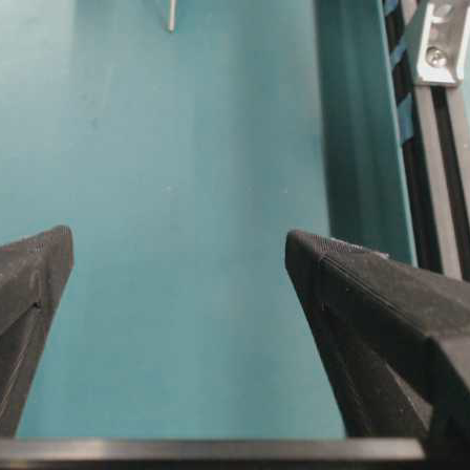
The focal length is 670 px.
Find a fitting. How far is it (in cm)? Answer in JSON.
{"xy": [440, 31], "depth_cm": 27.1}
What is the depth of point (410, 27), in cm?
27.2
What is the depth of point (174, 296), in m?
0.258
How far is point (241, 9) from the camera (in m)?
0.323
